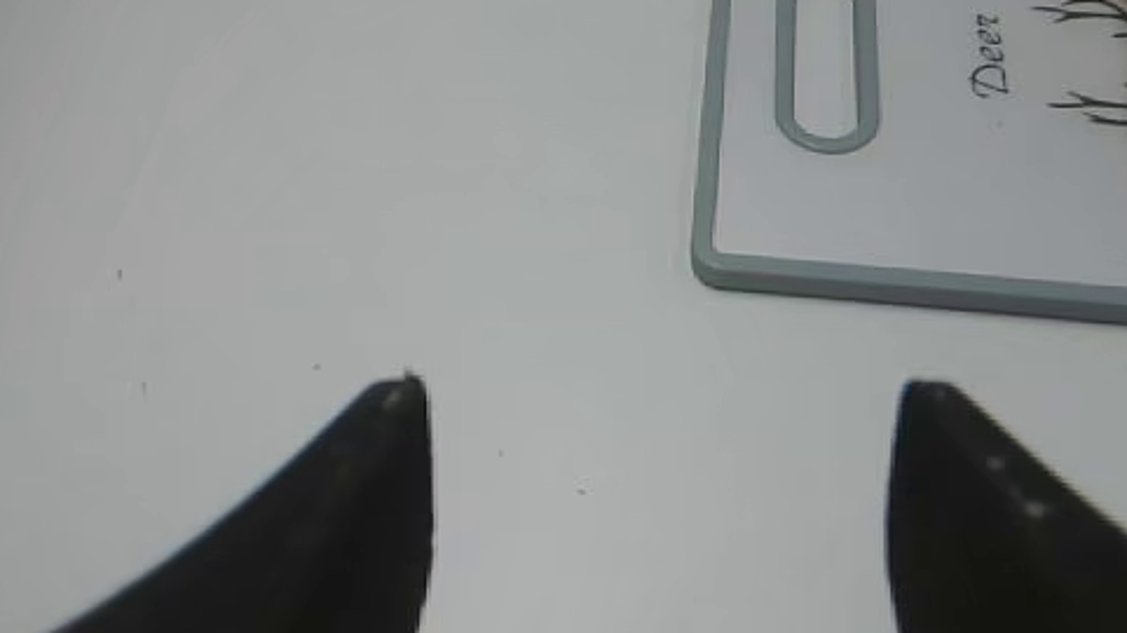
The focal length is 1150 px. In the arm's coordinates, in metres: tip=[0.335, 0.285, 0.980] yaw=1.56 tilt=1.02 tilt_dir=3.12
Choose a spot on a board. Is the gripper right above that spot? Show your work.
Board: pixel (936, 268)
Where the gripper would land: below the image
Gap right in the image ≈ 0.104 m
Gap up in the image ≈ 0.169 m
Image right, in the arm's axes = (cos(yaw), sin(yaw)) = (cos(1.56), sin(1.56)) = (0.011, 1.000)
Image up, in the arm's axes = (-sin(yaw), cos(yaw)) = (-1.000, 0.011)
Move = gap right · image right + gap up · image up = 0.104 · (0.011, 1.000) + 0.169 · (-1.000, 0.011) = (-0.168, 0.106) m
Goal = tip + move = (0.335, 0.285) + (-0.168, 0.106) = (0.167, 0.391) m
Distance to move = √((-0.168)² + 0.106²) = 0.199 m
Lined up (within 0.02 m)? 0.199 ≥ 0.02, so no
